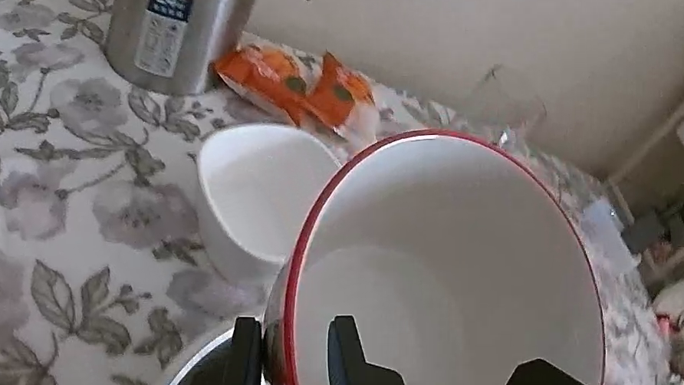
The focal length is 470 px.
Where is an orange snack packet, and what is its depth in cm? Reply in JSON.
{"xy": [268, 75], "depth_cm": 41.8}
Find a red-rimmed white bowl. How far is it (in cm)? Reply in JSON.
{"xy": [459, 269], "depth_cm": 15.8}
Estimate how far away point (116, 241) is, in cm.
30.6
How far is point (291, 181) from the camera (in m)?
0.354
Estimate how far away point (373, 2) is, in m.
0.517
